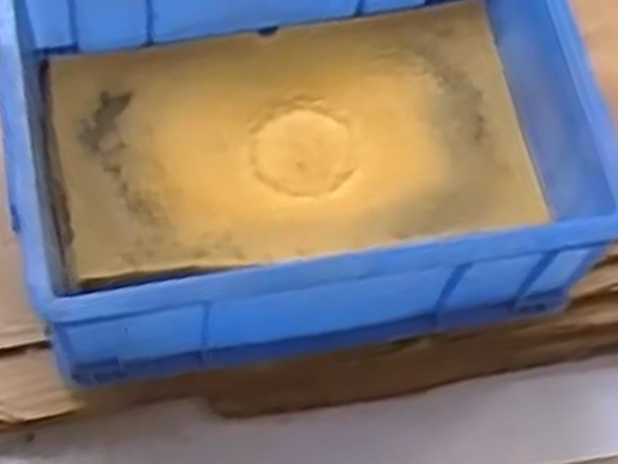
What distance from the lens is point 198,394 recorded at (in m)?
0.75

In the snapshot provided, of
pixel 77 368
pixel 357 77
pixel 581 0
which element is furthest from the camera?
pixel 581 0

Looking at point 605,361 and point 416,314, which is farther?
point 605,361

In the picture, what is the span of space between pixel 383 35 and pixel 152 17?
156mm

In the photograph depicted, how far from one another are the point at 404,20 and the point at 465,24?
0.135 feet

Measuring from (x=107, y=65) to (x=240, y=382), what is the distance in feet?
0.75

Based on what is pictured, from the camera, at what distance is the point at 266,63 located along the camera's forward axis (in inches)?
31.08

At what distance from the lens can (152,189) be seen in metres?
0.74

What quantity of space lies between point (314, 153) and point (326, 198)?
0.110ft

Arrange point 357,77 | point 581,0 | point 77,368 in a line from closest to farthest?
point 77,368 → point 357,77 → point 581,0

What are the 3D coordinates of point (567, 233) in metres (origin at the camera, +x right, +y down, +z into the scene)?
(0.141, 0.001, 0.653)

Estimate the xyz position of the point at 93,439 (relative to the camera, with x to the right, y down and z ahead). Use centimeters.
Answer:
(-14.3, 13.8, 76.1)

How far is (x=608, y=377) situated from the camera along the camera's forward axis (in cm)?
82.4

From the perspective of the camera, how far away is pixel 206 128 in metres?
0.76

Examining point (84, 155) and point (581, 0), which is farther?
point (581, 0)

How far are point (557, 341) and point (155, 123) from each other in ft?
1.01

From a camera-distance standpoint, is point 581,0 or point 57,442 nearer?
point 57,442

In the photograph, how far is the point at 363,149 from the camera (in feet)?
2.52

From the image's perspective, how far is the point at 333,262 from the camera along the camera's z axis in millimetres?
633

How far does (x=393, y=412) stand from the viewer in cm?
79.3

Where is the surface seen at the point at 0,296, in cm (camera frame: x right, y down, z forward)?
(-20.2, 4.2, 74.7)

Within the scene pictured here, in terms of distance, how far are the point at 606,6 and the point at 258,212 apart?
1.083 ft

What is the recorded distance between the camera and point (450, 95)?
0.78 metres
